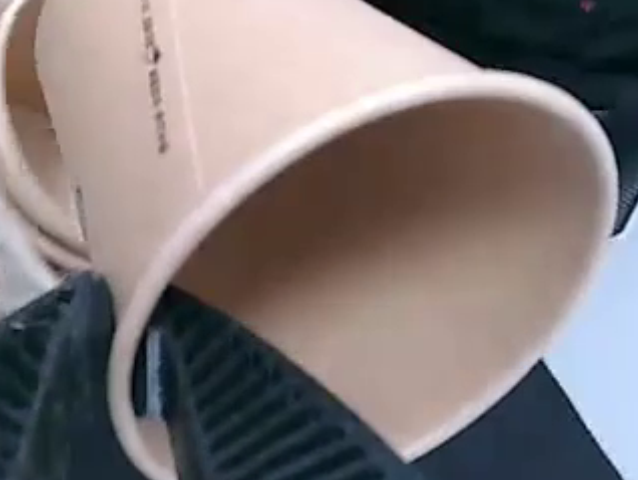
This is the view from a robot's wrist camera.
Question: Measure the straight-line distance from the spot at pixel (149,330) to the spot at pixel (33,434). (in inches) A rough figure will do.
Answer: Approximately 1 inch

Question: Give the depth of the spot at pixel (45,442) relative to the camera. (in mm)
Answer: Approximately 103 millimetres

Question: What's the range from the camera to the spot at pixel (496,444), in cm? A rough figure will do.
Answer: Approximately 51 centimetres

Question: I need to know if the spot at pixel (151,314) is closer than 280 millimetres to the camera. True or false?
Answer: True

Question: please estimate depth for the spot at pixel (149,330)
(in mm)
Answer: Approximately 126 millimetres

